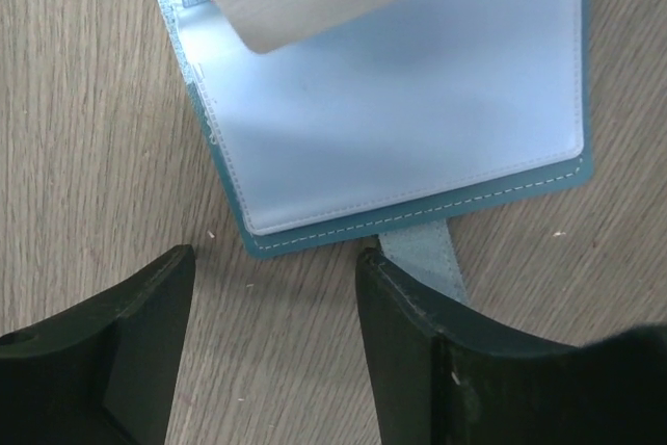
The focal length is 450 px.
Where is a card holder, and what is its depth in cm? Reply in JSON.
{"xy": [406, 122], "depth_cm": 11.9}
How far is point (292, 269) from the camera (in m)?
0.153
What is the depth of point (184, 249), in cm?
14.2
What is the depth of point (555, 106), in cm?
11.5
